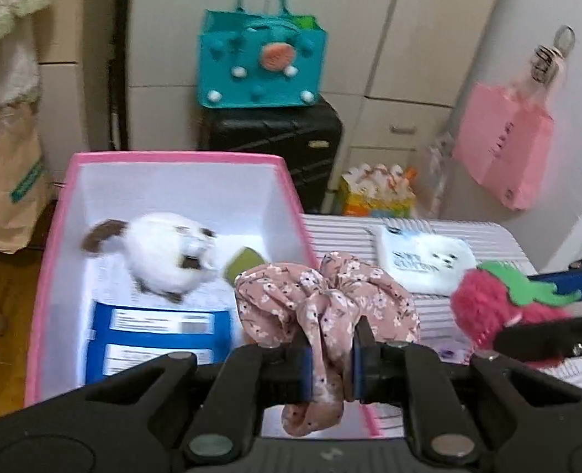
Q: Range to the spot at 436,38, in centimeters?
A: approx. 111.4 cm
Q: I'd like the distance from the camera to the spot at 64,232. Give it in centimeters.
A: approx. 31.0 cm
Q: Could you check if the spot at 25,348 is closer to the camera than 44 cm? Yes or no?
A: no
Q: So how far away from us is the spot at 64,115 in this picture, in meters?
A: approx. 1.127 m
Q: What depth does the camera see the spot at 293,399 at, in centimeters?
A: approx. 9.6 cm
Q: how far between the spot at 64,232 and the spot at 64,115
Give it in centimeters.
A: approx. 104.5 cm
